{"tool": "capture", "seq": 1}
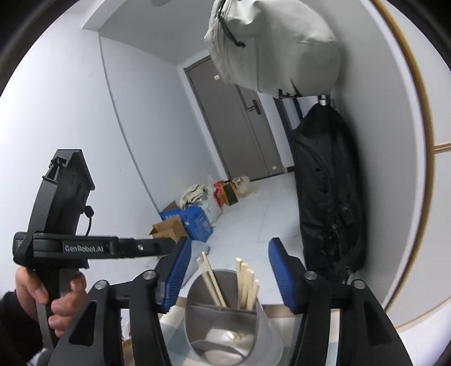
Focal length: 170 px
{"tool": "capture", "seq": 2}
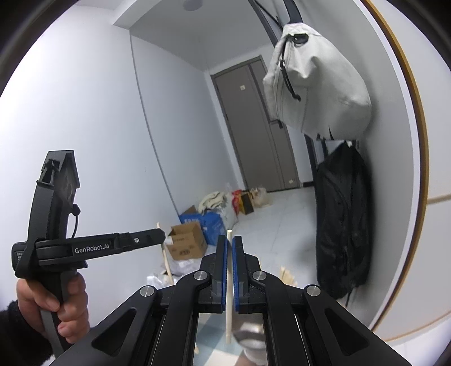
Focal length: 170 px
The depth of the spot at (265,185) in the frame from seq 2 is 261 centimetres.
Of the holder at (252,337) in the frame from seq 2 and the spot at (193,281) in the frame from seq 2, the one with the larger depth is the holder at (252,337) in the frame from seq 2.
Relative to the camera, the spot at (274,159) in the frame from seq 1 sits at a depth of 233 centimetres.
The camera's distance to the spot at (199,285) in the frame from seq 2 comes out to 7 centimetres.
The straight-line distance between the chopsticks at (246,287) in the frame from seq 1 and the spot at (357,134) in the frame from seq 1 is 32 centimetres.
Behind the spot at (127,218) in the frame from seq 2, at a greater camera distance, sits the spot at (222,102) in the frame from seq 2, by 134 centimetres.
